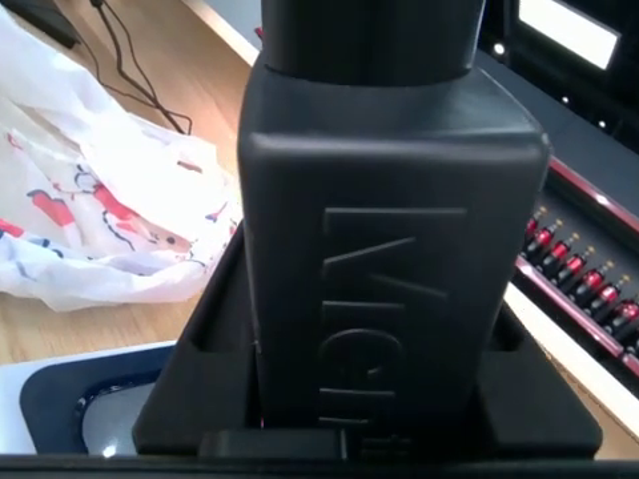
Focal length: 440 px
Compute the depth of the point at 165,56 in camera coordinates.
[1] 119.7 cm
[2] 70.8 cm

[2]

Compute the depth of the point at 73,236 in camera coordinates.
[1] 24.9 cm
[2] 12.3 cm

[1]

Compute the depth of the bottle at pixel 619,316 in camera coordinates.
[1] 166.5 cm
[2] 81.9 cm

[1]

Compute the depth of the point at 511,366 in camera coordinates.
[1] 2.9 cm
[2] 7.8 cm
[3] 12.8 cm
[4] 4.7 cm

[2]

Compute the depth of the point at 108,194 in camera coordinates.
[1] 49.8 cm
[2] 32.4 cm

[2]

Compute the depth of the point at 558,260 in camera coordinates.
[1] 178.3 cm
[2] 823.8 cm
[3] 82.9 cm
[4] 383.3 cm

[1]

